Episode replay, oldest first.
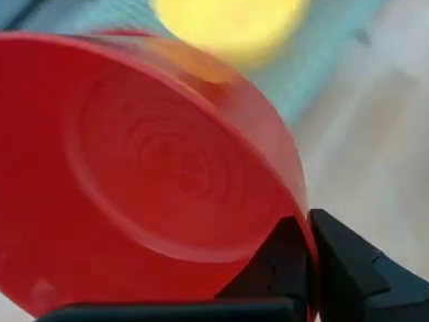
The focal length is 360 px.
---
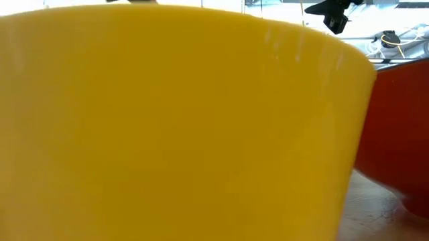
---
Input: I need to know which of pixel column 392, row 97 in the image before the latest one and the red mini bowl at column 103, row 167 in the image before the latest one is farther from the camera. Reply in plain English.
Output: Between the red mini bowl at column 103, row 167 in the image before the latest one and pixel column 392, row 97 in the image before the latest one, the one that lies farther from the camera is pixel column 392, row 97 in the image before the latest one.
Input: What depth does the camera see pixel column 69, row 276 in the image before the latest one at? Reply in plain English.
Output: Pixel column 69, row 276 in the image before the latest one is at a depth of 14.6 cm.
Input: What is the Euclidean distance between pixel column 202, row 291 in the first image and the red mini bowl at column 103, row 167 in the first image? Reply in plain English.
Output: Between pixel column 202, row 291 in the first image and the red mini bowl at column 103, row 167 in the first image, the distance is 6.2 cm.
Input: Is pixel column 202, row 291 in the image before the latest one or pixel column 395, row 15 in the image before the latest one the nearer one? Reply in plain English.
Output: Looking at pixel column 202, row 291 in the image before the latest one and pixel column 395, row 15 in the image before the latest one, the camera sits closer to pixel column 202, row 291 in the image before the latest one.
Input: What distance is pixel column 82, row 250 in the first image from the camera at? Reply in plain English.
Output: The photo places pixel column 82, row 250 in the first image at a depth of 14.9 cm.
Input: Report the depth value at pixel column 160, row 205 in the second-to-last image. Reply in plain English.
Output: The photo places pixel column 160, row 205 in the second-to-last image at a depth of 14.7 cm.
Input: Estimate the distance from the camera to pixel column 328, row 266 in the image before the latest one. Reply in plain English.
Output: Pixel column 328, row 266 in the image before the latest one appears at a camera distance of 7.6 cm.
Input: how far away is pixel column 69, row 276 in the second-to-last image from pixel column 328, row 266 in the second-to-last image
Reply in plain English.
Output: The direct distance between pixel column 328, row 266 in the second-to-last image and pixel column 69, row 276 in the second-to-last image works out to 10.9 cm.
